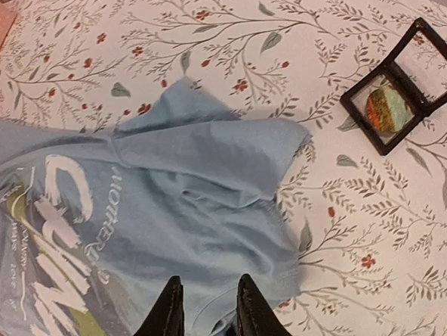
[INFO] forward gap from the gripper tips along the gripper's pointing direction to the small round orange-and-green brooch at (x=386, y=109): 5.2 in
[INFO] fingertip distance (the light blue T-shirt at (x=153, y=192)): 6.8 in
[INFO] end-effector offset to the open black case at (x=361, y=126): right: 5.7 in, up: 0.8 in, forward: 5.4 in
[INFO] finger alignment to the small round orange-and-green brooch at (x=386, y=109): right: 6.5 in, up: 1.6 in
